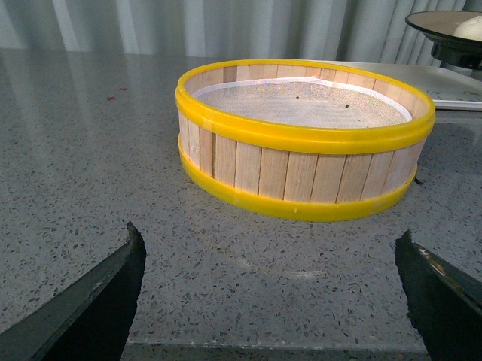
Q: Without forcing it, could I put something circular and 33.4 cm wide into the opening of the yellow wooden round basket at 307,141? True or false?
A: False.
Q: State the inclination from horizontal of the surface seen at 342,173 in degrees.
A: 89°.
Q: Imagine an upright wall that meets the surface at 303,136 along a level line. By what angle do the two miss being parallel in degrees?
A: 28°.
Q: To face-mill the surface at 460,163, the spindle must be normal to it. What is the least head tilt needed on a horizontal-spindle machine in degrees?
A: 90°.
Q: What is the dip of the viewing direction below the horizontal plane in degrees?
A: 32°.
